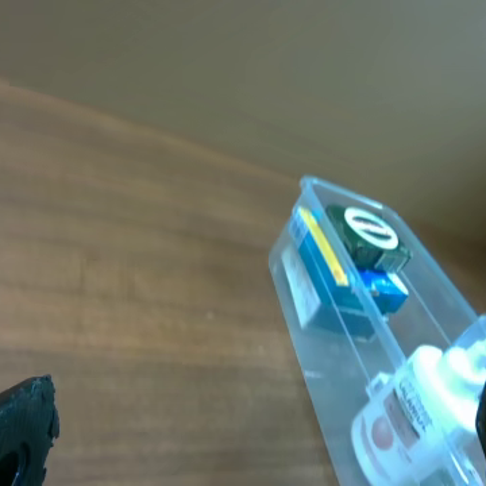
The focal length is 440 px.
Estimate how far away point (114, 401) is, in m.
0.261
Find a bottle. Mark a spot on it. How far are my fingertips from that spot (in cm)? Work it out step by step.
Where the fingertips would meet: pixel (266, 399), depth: about 9.5 cm
Bottle: pixel (413, 424), depth: about 24.3 cm
Forward = object depth - fingertip depth = 24.3 - 9.5 = 14.8 cm
Right of the fingertips: about 8.1 cm
Down from the fingertips: about 6.7 cm
Distance = sqrt(forward^2 + right^2 + down^2) = sqrt(14.8^2 + 8.1^2 + 6.7^2) = 18.2 cm
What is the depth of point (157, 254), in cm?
39.1
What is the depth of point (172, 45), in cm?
52.5
